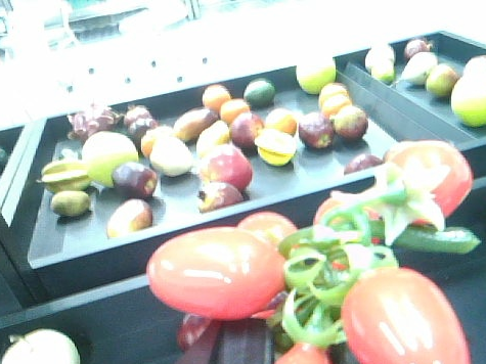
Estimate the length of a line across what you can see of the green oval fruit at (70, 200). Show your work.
Physical size: about 5.1 cm
Opposite edges: (70, 190), (70, 216)
Size in the image = 216 - 190 = 26 px
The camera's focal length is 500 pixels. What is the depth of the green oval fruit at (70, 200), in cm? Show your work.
Depth = focal length * physical size / size in the image = 500 * 5.1 / 26 = 98.1 cm
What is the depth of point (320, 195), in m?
0.843
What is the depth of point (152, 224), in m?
0.915
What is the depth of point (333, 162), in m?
1.074
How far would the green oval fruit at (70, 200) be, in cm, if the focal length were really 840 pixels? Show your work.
Depth = focal length * physical size / size in the image = 840 * 5.1 / 26 = 164.8 cm
